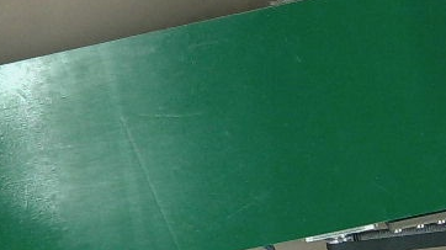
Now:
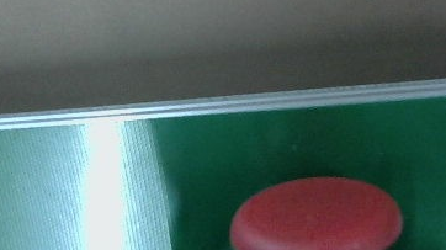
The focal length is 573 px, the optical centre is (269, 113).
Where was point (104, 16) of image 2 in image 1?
[75, 24]
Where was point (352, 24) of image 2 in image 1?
[196, 12]
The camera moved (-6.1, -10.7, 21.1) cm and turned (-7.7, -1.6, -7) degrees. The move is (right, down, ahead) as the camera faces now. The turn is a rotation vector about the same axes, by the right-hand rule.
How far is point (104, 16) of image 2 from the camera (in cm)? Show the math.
In image 1: (75, 24)
Lens distortion: small
Without the rotation = (75, 24) rotated by (7.7, 1.6, 7) degrees = (104, -79)
Parallax in y = -79 - 16 = -95 px
Pixels from centre = -79 - 113 = -192 px
Depth = (focal length · move down - pixels from centre · move ahead) / parallax = (573 · (-10.7) - (-192) · 21.1) / (-95) = (-6131.1 - (-4051.2)) / (-95) = -2079.9 / (-95) = 21.9 cm
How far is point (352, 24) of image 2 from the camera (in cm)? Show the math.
In image 1: (196, 12)
Lens distortion: small
Without the rotation = (196, 12) rotated by (7.7, 1.6, 7) degrees = (228, -77)
Parallax in x = 228 - 352 = -124 px
Pixels from centre = 228 - 269 = -41 px
Depth = (focal length · move right - pixels from centre · move ahead) / parallax = (573 · (-6.1) - (-41) · 21.1) / (-124) = (-3495.3 - (-865.1)) / (-124) = -2630.2 / (-124) = 21.2 cm
